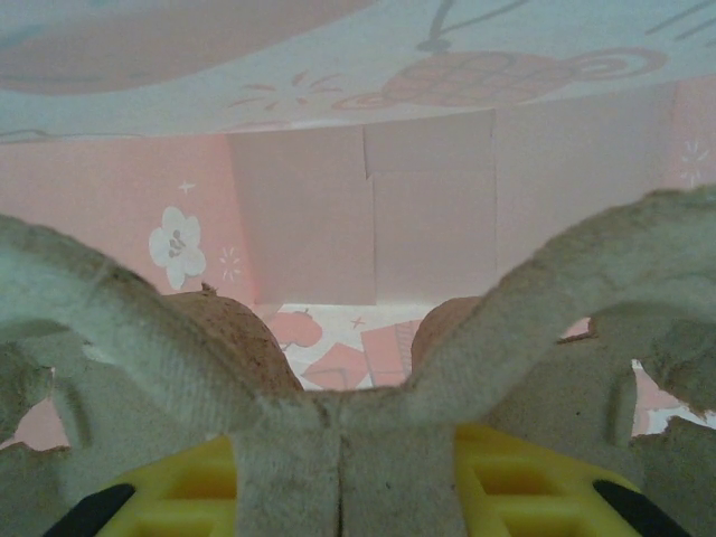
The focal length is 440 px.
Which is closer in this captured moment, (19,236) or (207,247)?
(19,236)

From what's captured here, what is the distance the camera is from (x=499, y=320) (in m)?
0.063

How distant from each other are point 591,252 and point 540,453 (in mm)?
33

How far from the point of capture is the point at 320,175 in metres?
0.228

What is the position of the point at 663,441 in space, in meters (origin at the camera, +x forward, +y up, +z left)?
(0.105, -0.041, -0.075)

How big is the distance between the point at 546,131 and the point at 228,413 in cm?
19.3

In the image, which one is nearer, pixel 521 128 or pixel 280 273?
pixel 521 128

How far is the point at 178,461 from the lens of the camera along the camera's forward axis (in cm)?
6.9

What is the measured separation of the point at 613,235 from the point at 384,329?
19.6 centimetres

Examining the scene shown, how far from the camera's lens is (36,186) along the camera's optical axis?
264 millimetres

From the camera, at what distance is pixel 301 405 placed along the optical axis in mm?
65

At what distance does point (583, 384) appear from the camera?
102mm

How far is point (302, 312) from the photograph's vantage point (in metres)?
0.261

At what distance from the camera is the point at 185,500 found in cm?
5.9

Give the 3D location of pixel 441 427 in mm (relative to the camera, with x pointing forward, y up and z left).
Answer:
(64, -23, -13)

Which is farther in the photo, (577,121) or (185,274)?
(185,274)
